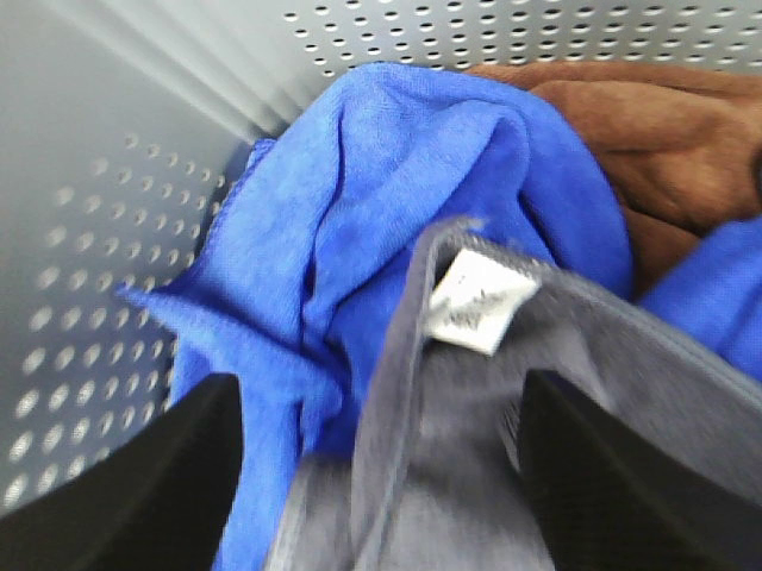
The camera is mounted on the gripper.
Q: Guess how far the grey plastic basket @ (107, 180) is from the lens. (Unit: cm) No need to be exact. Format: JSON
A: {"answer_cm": 16}
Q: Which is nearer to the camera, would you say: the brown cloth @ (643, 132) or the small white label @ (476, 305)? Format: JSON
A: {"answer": "small white label"}
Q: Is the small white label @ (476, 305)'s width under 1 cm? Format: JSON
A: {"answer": false}
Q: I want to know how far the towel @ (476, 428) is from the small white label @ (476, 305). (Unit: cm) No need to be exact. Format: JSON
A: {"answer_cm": 3}
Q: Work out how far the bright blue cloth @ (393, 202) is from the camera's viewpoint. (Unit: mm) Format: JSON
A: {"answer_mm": 194}
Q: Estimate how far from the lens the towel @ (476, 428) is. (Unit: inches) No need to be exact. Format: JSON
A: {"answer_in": 6}
